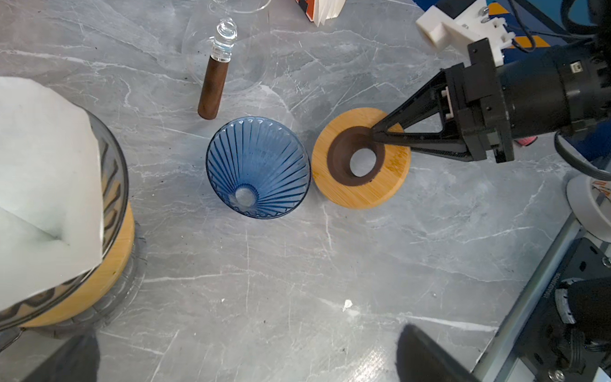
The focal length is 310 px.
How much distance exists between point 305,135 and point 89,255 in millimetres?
313

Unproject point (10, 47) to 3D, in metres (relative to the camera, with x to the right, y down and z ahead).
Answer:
(-0.349, -0.159, 0.300)

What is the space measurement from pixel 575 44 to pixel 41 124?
343mm

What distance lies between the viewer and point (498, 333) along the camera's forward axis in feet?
1.276

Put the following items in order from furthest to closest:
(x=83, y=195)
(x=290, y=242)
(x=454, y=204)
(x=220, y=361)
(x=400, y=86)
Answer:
(x=400, y=86)
(x=454, y=204)
(x=290, y=242)
(x=220, y=361)
(x=83, y=195)

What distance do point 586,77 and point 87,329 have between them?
40.3 cm

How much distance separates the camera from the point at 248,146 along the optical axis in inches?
11.90

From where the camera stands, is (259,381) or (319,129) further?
(319,129)

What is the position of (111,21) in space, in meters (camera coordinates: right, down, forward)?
(-0.259, -0.212, 0.360)

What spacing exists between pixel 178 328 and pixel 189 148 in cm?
17.5

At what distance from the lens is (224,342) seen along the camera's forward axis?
0.281m

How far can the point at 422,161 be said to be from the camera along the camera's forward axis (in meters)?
0.447

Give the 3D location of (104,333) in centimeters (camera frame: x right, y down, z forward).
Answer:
(-17.3, 11.5, 24.8)

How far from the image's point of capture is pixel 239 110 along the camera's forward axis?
0.378 meters

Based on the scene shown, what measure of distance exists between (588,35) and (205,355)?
371mm

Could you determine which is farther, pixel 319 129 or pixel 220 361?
pixel 319 129

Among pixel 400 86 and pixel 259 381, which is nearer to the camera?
pixel 259 381

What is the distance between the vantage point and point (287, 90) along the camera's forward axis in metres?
0.417

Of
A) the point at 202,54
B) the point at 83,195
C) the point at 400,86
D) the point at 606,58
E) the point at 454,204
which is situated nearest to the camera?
the point at 83,195

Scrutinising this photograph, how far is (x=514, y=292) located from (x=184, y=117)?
43.2cm

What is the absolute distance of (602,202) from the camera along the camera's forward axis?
50.9cm

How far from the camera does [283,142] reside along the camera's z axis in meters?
0.300

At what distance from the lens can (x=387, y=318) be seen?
347 millimetres
